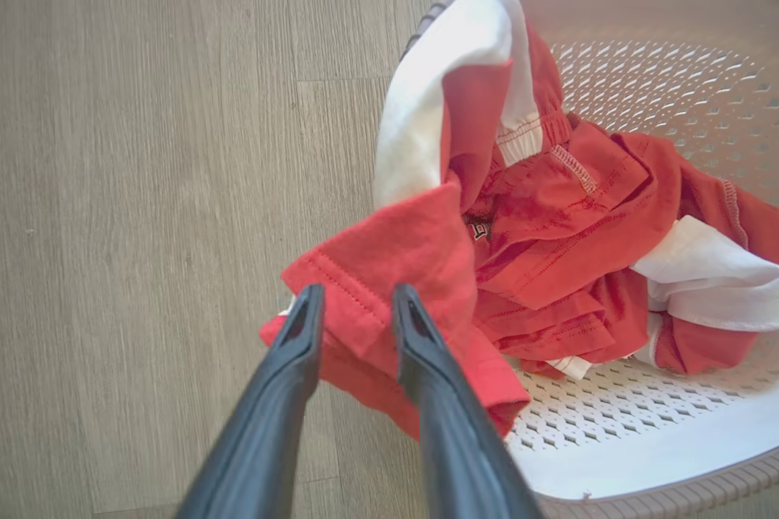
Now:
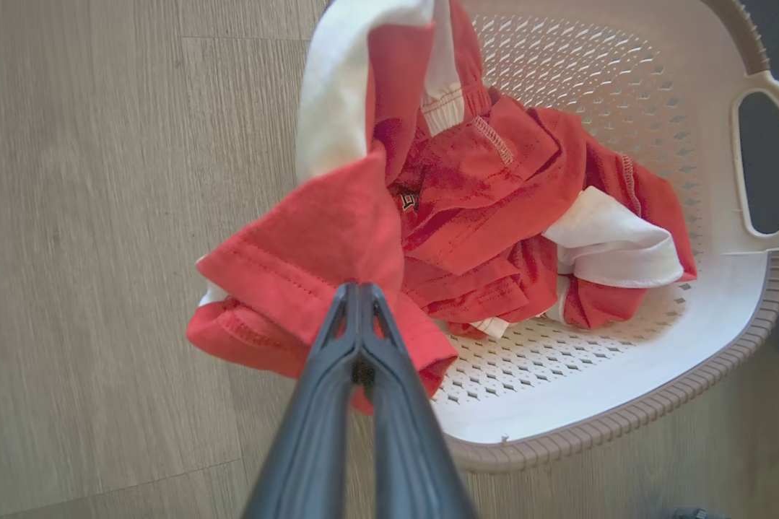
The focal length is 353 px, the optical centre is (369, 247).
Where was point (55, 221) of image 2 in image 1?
[188, 245]
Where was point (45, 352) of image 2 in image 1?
[174, 362]
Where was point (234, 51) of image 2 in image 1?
[341, 92]
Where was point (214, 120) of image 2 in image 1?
[323, 155]
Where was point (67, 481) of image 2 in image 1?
[185, 483]
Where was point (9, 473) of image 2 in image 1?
[136, 472]
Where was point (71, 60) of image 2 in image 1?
[205, 106]
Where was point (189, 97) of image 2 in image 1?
[302, 135]
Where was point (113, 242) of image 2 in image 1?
[235, 265]
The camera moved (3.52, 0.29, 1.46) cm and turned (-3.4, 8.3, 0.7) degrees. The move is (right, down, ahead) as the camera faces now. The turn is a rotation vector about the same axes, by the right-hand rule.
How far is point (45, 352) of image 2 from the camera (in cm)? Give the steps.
Same point in image 1: (174, 362)
Lens distortion: too large to triangulate
Estimated depth ≈ 22.9 cm
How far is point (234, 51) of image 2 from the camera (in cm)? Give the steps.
Same point in image 1: (341, 92)
Lens distortion: small
With the camera's turn undone = (341, 92) rotated by (3.4, -8.3, -0.7) degrees = (285, 63)
Shift in x = 285 − 234 = 51 px
Pixels from centre = 285 − 369 = -84 px
Depth = (focal length × move right − pixels from centre × move ahead) / shift = (353 × 3.52 − (-84) × 1.46) / 51 = (1242.56 − (-122.64)) / 51 = 1365.2 / 51 = 26.8 cm
